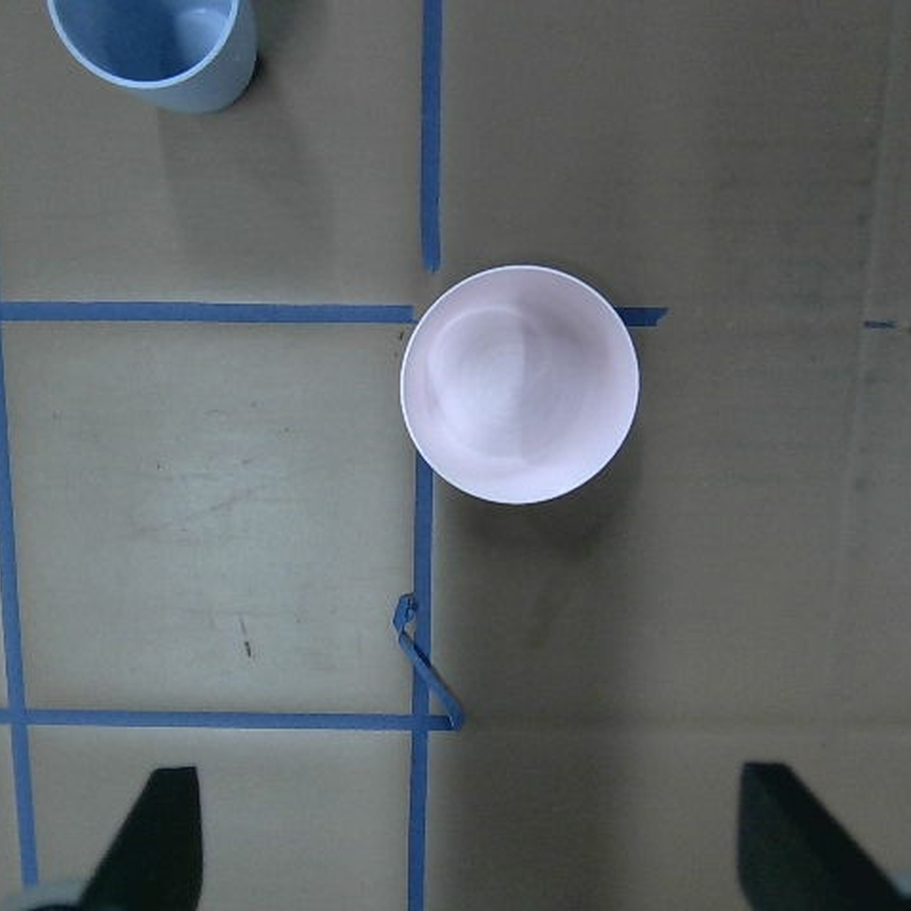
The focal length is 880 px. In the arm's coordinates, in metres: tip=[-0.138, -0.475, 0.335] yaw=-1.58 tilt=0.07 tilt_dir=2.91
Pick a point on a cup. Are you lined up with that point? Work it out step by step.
Cup: at (520, 380)
Where the gripper would land: (438, 474)
Offset right in the picture ~ 0.046 m
Offset up in the picture ~ 0.043 m
Picture right, in the arm's axes = (cos(yaw), sin(yaw)) = (cos(-1.58), sin(-1.58)) = (-0.009, -1.000)
Picture up, in the arm's axes = (-sin(yaw), cos(yaw)) = (1.000, -0.009)
Move = offset right * picture right + offset up * picture up = 0.046 * (-0.009, -1.000) + 0.043 * (1.000, -0.009) = (0.043, -0.046) m
New position = tip + move = (-0.138, -0.475) + (0.043, -0.046) = (-0.095, -0.521) m
Distance to move = sqrt(0.043**2 + (-0.046)**2) = 0.063 m
Lined up (within 0.02 m)? 0.063 >= 0.02, so no
